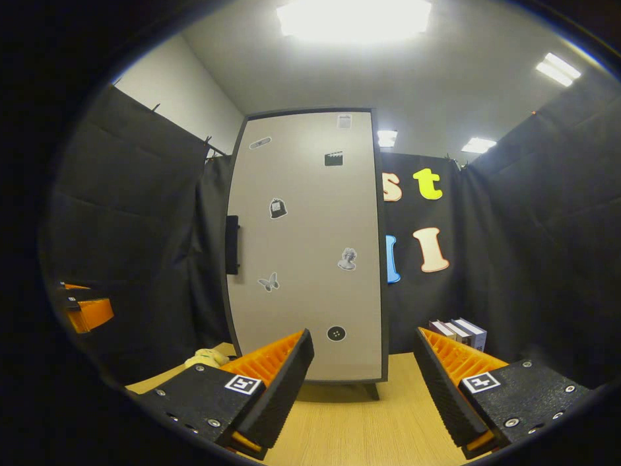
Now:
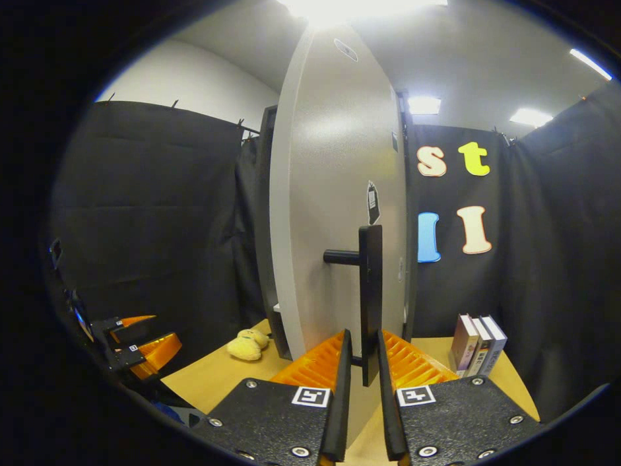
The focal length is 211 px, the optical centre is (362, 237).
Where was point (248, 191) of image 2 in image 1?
[207, 210]
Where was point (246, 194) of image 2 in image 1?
[205, 213]
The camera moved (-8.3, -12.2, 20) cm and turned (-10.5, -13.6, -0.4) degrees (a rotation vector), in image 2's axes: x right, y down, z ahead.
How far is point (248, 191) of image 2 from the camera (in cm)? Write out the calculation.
Same point in image 1: (207, 210)
Lens distortion: too large to triangulate
Estimated depth: about 105.7 cm
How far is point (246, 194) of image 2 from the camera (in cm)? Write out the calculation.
Same point in image 1: (205, 213)
Lens distortion: too large to triangulate
Estimated depth: about 105.5 cm
